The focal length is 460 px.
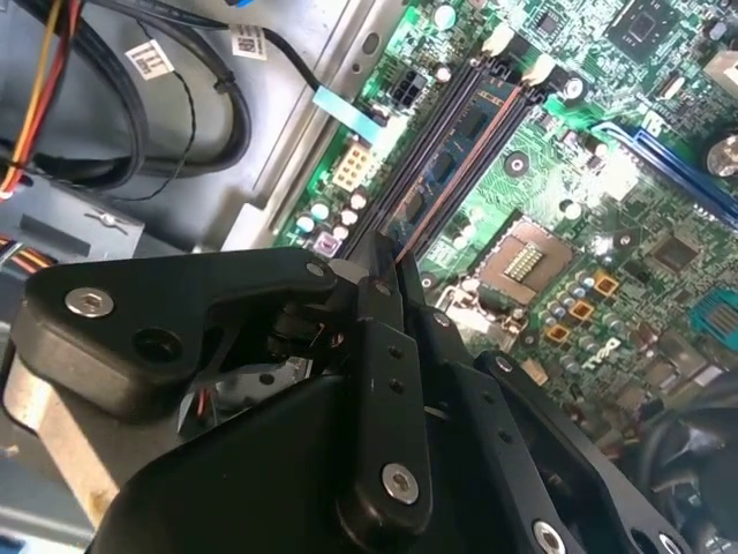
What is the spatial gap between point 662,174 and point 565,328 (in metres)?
0.092

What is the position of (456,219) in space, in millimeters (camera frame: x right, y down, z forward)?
(44, -28, 228)

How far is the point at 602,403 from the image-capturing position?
28.8 centimetres

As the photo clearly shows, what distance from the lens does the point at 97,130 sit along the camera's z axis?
0.699ft

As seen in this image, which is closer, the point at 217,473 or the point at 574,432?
the point at 217,473

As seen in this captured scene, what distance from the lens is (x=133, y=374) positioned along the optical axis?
0.063m

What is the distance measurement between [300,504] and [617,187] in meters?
0.220

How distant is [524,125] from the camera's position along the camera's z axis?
20.6 cm

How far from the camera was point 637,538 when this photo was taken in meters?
0.078

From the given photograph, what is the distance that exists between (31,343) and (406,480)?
57mm

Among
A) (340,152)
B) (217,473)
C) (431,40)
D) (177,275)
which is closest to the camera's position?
(217,473)

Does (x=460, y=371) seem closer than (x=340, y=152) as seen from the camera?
Yes

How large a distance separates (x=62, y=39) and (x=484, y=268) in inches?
7.94

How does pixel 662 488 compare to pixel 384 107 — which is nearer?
pixel 384 107

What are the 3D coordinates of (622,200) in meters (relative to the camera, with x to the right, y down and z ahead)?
(0.126, -0.038, 0.225)

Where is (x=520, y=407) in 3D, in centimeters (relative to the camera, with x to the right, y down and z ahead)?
(3.4, 3.0, 10.3)

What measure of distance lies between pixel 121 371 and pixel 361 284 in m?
0.066

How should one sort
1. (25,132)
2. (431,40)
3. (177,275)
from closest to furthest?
(177,275) < (25,132) < (431,40)

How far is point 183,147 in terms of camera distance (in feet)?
0.721

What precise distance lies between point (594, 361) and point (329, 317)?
0.742 feet

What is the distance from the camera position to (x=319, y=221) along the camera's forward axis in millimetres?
223

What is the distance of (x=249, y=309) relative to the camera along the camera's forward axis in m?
0.094

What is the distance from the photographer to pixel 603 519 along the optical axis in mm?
80
